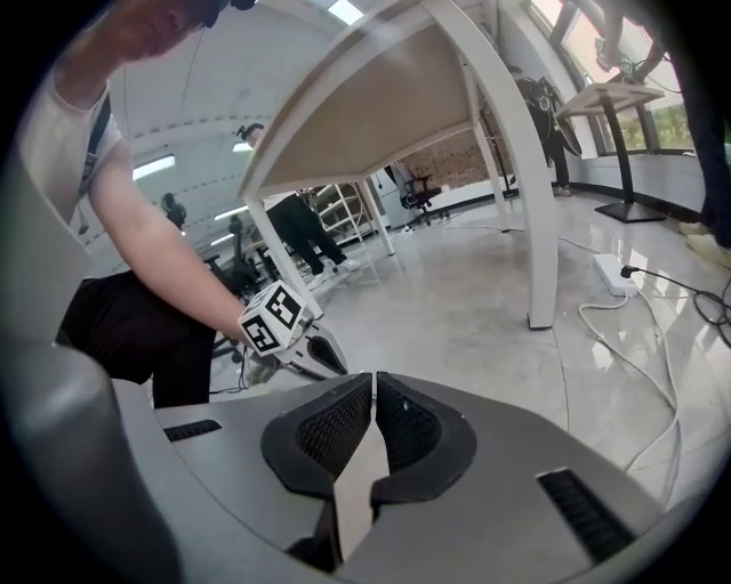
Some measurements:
Given the spot at pixel <362, 139> and the spot at pixel <507, 379>, return the one closer to the camera.
1: the spot at pixel <362, 139>
2: the spot at pixel <507, 379>
=> 2
Taking depth into account, what's the distance between the spot at pixel <362, 221> and the spot at pixel <362, 139>?
1: 10.4 feet
2: 5.7 feet
3: 3.2 feet
4: 1.7 feet
=> 1
So how much further back is the spot at pixel <343, 187> than the spot at pixel <385, 233>, then?
1: 6.3 feet
2: 29.4 feet
3: 63.6 feet
4: 13.6 feet
=> 1
I need to know if the spot at pixel <359, 212> is closer than 5.1 feet to the camera.
1: Yes
2: No
=> 2
